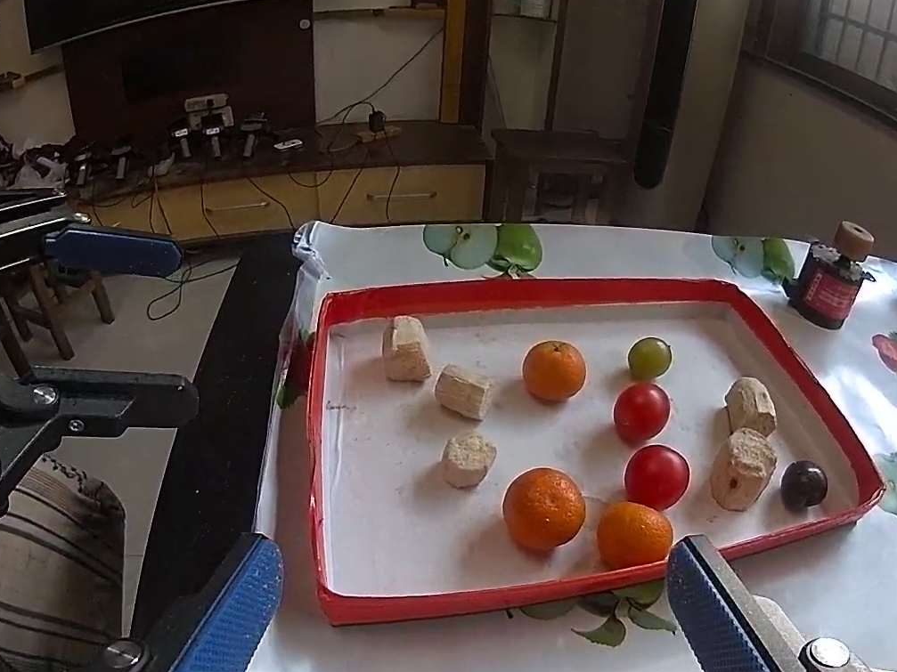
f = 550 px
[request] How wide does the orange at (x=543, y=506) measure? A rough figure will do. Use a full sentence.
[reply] Side to side, the width of the orange at (x=543, y=506) is about 4 centimetres.
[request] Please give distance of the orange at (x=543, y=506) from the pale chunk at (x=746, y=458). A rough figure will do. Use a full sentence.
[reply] distance from the orange at (x=543, y=506) to the pale chunk at (x=746, y=458) is roughly 11 centimetres
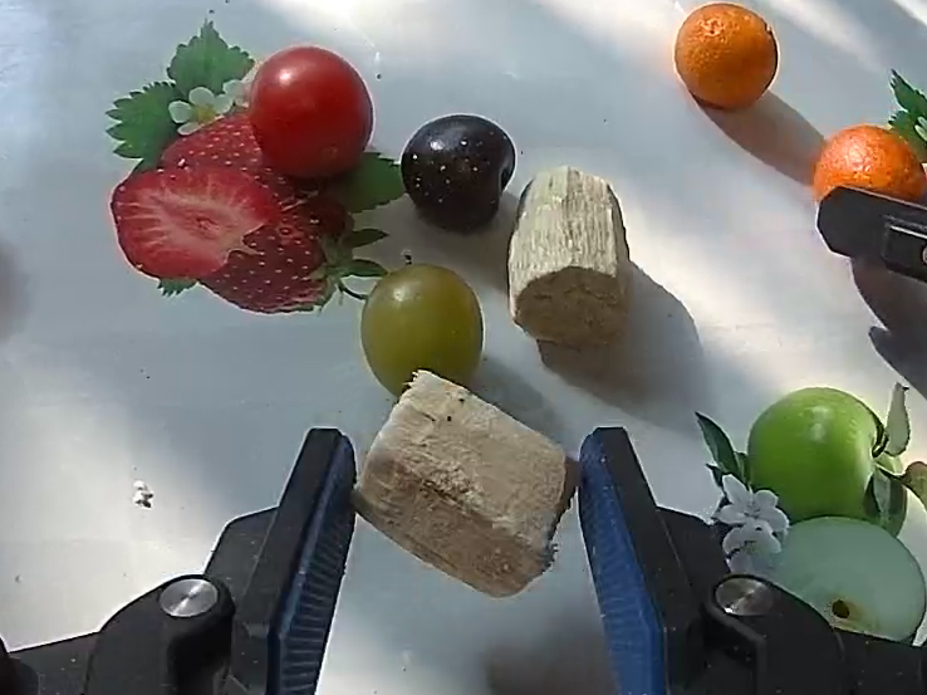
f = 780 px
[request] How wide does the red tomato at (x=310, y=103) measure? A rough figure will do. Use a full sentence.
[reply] Side to side, the width of the red tomato at (x=310, y=103) is about 3 centimetres.
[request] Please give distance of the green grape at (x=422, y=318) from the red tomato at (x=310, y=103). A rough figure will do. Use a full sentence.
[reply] distance from the green grape at (x=422, y=318) to the red tomato at (x=310, y=103) is roughly 6 centimetres
